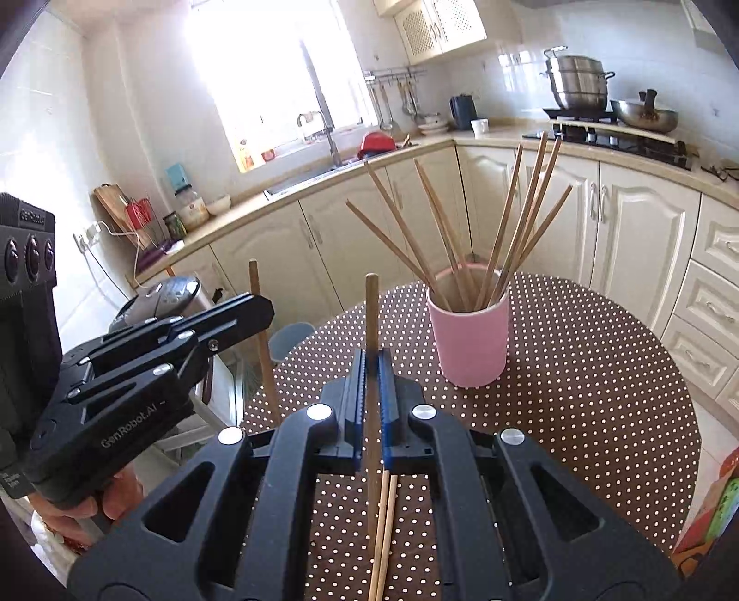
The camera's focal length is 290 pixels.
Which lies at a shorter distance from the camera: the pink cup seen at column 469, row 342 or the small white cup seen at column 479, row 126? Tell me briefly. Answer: The pink cup is closer.
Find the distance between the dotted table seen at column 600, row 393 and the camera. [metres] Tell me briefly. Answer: Depth: 0.196 metres.
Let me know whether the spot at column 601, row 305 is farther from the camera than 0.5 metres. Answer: No
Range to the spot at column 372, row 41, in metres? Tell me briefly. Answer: 1.306 metres from the camera.
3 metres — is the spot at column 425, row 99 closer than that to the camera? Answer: Yes
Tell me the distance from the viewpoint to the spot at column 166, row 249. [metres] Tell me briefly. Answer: 0.973 metres from the camera.
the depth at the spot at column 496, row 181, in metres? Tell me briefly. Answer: 1.090 metres, roughly.
